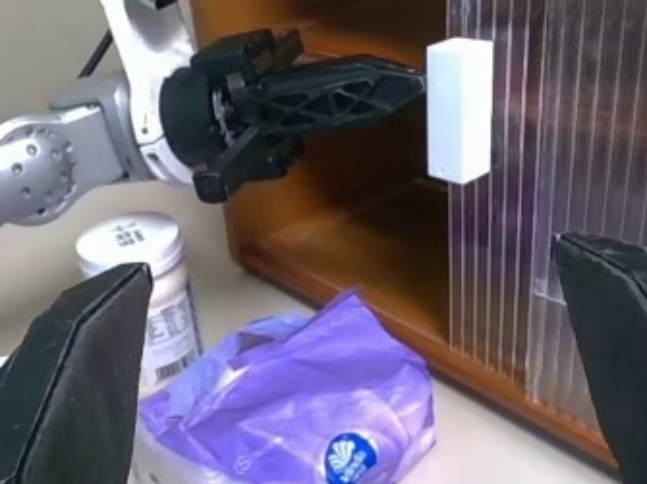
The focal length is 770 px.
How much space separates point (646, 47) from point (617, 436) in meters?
0.202

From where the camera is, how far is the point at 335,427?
32.2cm

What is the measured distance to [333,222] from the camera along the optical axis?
57.2cm

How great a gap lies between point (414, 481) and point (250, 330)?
0.103m

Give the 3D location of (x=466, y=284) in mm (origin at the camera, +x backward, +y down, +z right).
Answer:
(-384, 21, 70)

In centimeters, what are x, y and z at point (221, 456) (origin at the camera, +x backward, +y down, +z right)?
(-30.2, 8.6, -4.1)

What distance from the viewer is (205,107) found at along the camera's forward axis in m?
0.343

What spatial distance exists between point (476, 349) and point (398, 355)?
79mm

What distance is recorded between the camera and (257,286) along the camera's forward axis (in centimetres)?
51.9

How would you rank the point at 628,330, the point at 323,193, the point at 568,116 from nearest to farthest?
the point at 628,330, the point at 568,116, the point at 323,193

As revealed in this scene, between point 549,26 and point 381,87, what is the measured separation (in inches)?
2.86

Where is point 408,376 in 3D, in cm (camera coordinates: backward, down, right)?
(-34.0, 6.0, 3.7)

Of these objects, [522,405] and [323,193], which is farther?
[323,193]

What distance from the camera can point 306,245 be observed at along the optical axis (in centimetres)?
53.8

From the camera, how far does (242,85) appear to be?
1.104ft

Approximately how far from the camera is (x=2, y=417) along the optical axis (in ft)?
0.233

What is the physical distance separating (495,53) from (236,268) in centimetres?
29.4

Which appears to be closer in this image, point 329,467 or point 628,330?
point 628,330

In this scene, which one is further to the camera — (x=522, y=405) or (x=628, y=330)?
(x=522, y=405)

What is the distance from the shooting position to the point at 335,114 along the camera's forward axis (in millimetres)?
335

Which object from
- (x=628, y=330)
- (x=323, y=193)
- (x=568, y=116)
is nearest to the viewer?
(x=628, y=330)

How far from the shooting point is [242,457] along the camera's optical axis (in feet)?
0.999

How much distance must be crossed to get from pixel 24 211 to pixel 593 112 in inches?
9.75
